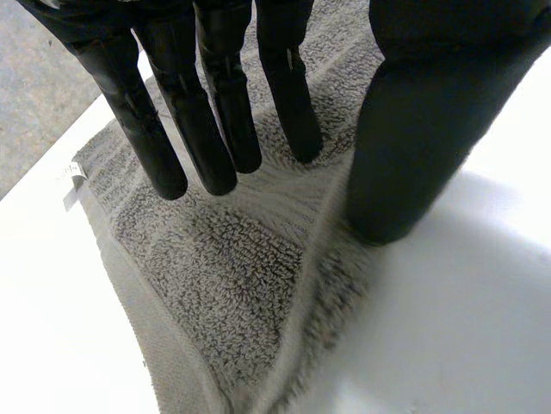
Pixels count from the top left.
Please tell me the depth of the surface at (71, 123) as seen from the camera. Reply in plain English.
586 millimetres or so.
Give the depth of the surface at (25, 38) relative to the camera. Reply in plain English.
Somewhere near 517 millimetres.
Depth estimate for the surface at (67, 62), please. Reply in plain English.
556 millimetres from the camera.
